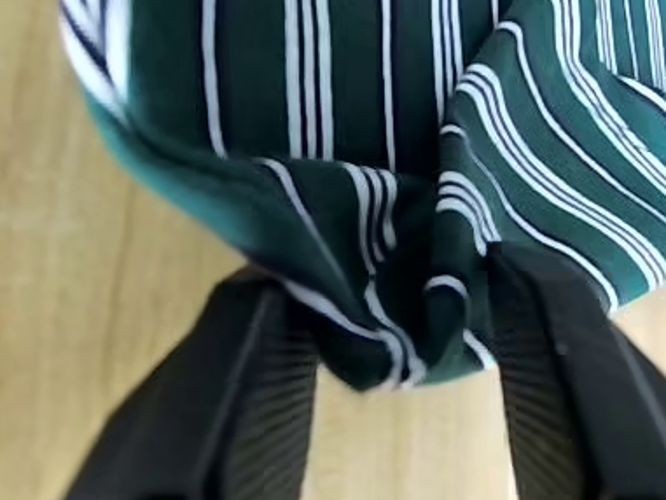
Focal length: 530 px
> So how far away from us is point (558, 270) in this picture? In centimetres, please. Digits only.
7.6
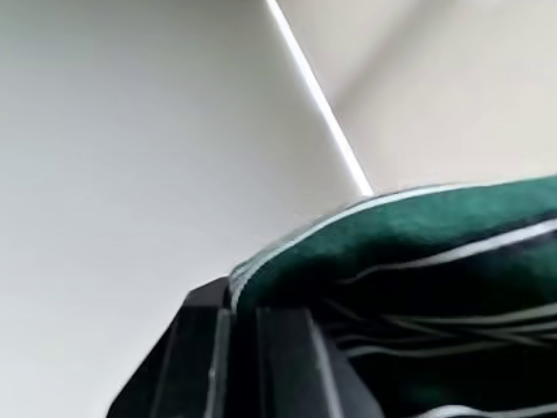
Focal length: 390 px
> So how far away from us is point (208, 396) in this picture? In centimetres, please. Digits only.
5.8
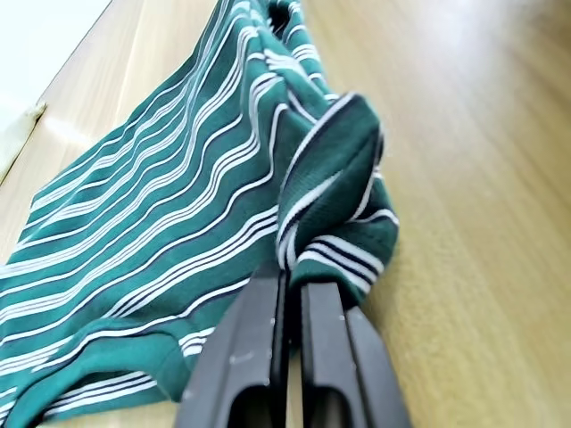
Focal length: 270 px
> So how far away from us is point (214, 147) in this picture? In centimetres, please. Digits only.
15.1
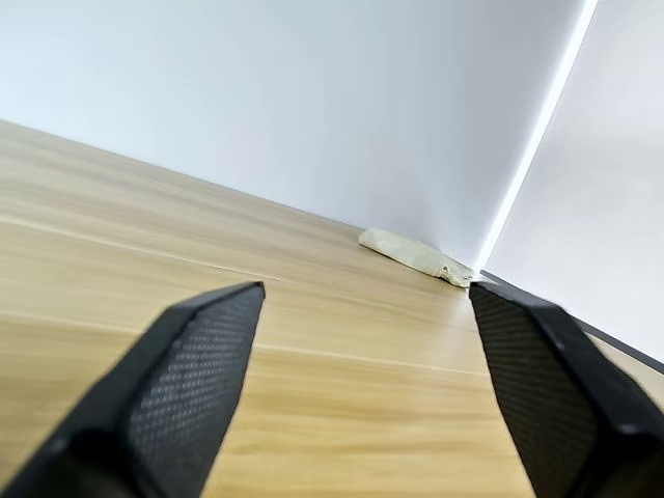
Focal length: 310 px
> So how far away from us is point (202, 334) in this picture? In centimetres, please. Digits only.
6.8
